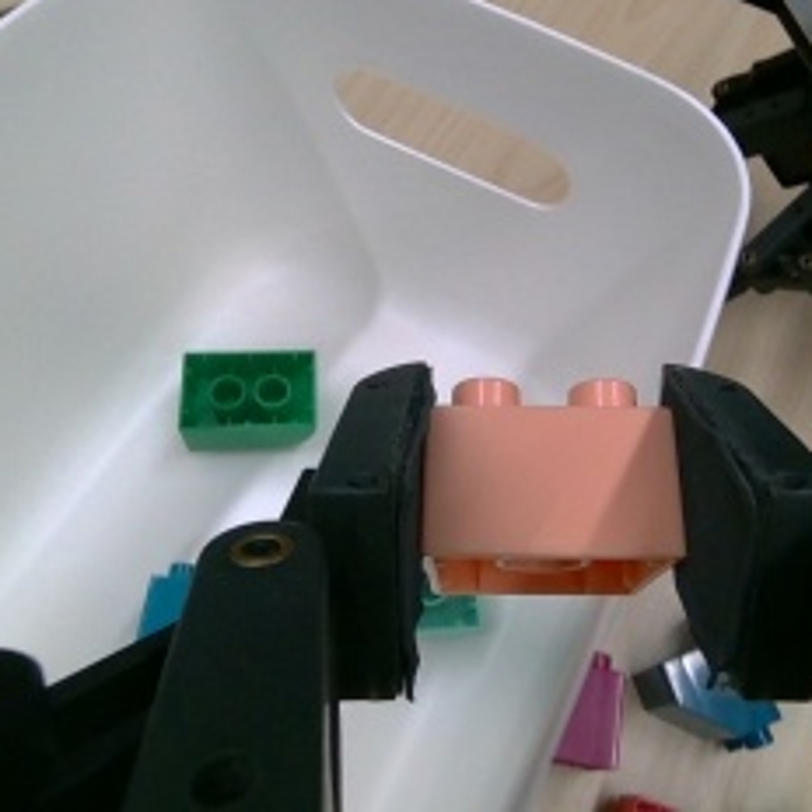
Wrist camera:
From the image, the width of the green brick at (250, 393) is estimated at 4.6 cm.
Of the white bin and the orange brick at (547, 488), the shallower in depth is the orange brick.
